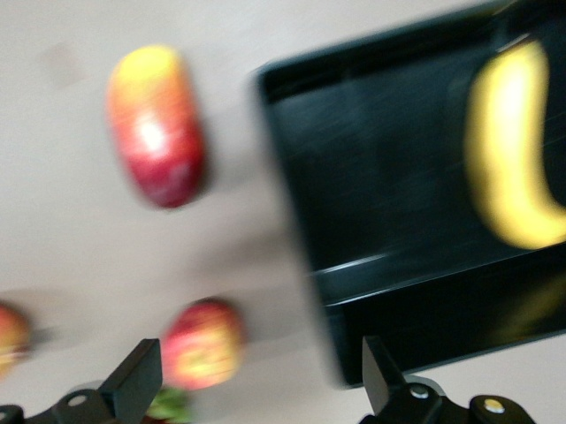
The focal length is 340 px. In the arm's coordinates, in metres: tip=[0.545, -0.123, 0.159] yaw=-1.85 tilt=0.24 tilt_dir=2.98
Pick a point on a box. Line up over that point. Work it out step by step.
Box: pixel (389, 283)
Where the gripper would land: (269, 225)
Error right in the picture ≈ 0.120 m
Error up in the picture ≈ -0.067 m
Picture right, in the arm's axes = (cos(yaw), sin(yaw)) = (cos(-1.85), sin(-1.85)) = (-0.276, -0.961)
Picture up, in the arm's axes = (-sin(yaw), cos(yaw)) = (0.961, -0.276)
Move = error right × picture right + error up × picture up = 0.120 × (-0.276, -0.961) + (-0.067) × (0.961, -0.276) = (-0.098, -0.097) m
Target = tip + move = (0.545, -0.123) + (-0.098, -0.097) = (0.447, -0.220) m
Distance to move = √((-0.098)² + (-0.097)²) = 0.138 m
Lined up before the move (within 0.02 m)? 0.138 ≥ 0.02, so no
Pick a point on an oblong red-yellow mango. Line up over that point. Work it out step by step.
Oblong red-yellow mango: pixel (155, 124)
Where the gripper would land: (269, 225)
Error right in the picture ≈ -0.075 m
Error up in the picture ≈ 0.097 m
Picture right, in the arm's axes = (cos(yaw), sin(yaw)) = (cos(-1.85), sin(-1.85)) = (-0.276, -0.961)
Picture up, in the arm's axes = (-sin(yaw), cos(yaw)) = (0.961, -0.276)
Move = error right × picture right + error up × picture up = -0.075 × (-0.276, -0.961) + 0.097 × (0.961, -0.276) = (0.114, 0.045) m
Target = tip + move = (0.545, -0.123) + (0.114, 0.045) = (0.659, -0.078) m
Distance to move = √(0.114² + 0.045²) = 0.123 m
Lined up before the move (within 0.02 m)? 0.123 ≥ 0.02, so no
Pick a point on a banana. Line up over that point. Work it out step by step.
Banana: pixel (512, 159)
Where the gripper would land: (269, 225)
Error right in the picture ≈ 0.206 m
Error up in the picture ≈ 0.061 m
Picture right, in the arm's axes = (cos(yaw), sin(yaw)) = (cos(-1.85), sin(-1.85)) = (-0.276, -0.961)
Picture up, in the arm's axes = (-sin(yaw), cos(yaw)) = (0.961, -0.276)
Move = error right × picture right + error up × picture up = 0.206 × (-0.276, -0.961) + 0.061 × (0.961, -0.276) = (0.002, -0.215) m
Target = tip + move = (0.545, -0.123) + (0.002, -0.215) = (0.547, -0.338) m
Distance to move = √(0.002² + (-0.215)²) = 0.215 m
Lined up before the move (within 0.02 m)? 0.215 ≥ 0.02, so no
